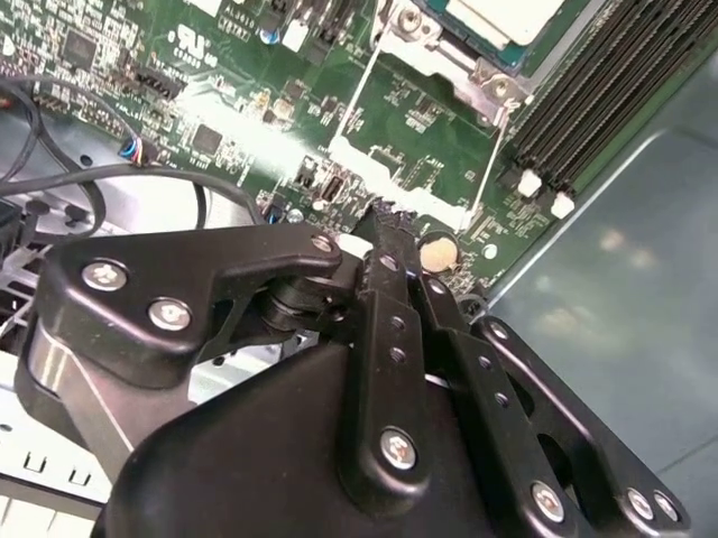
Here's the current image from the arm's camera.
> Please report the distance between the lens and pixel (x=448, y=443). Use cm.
7.8 cm
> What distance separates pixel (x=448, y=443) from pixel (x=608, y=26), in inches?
7.1 in
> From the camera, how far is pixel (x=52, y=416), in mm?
75 mm
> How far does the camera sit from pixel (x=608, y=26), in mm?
175 mm
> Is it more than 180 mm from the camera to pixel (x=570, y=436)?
no
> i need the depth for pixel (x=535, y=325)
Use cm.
20.3 cm
